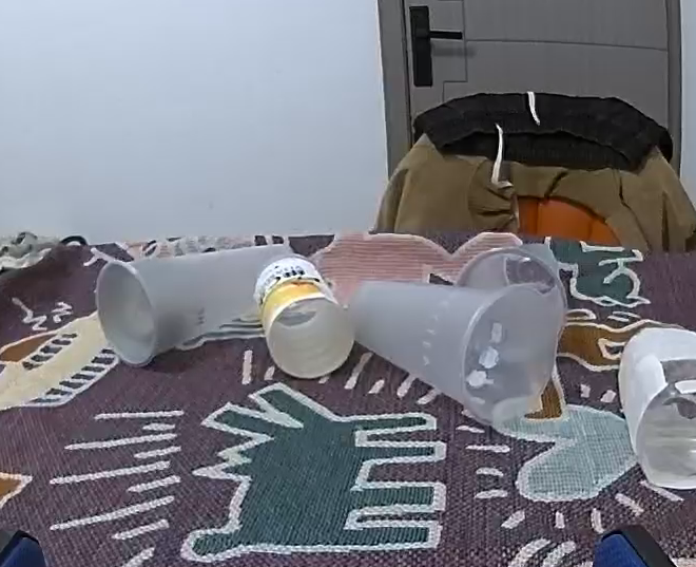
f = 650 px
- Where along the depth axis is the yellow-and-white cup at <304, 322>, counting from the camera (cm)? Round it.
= 46
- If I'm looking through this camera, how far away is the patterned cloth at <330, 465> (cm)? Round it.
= 37
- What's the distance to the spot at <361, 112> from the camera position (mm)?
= 1907
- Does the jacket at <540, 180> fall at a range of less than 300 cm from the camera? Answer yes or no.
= Yes
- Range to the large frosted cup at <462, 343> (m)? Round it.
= 0.38
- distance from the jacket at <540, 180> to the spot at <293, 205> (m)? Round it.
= 0.98
